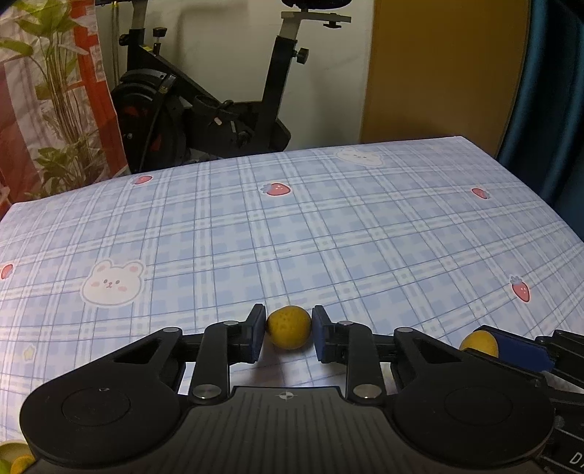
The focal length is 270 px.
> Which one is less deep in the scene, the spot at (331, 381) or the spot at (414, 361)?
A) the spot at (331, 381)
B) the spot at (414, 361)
B
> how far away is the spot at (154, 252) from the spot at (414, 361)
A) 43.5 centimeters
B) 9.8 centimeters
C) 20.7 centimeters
C
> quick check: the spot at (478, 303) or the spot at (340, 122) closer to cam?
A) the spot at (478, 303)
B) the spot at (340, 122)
A
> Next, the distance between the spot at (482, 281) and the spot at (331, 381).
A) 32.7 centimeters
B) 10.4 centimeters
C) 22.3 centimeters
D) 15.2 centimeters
D
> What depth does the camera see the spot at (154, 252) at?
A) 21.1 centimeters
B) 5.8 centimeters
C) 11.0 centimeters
A
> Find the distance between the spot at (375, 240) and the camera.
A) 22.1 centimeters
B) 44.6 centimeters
A
